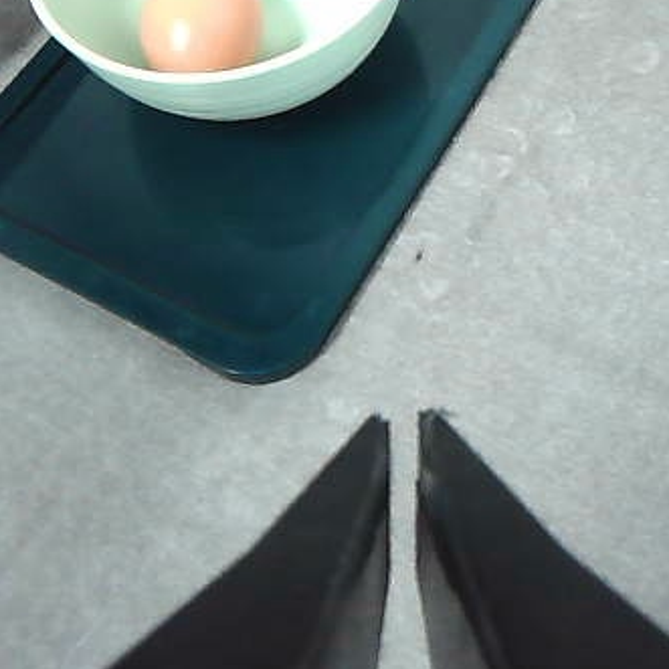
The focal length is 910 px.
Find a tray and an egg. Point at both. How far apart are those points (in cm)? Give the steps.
Tray: pixel (229, 237), depth ≈ 31.9 cm
Egg: pixel (203, 11), depth ≈ 30.8 cm
Difference in the image plane ≈ 7.7 cm
Depth difference = 31.9 − 30.8 = 1.1 cm
Distance = √(difference in the image plane² + depth difference²) = √(7.7² + 1.1²) = 7.8 cm
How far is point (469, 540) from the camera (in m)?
0.089
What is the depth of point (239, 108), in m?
0.300
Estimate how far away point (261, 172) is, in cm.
33.1
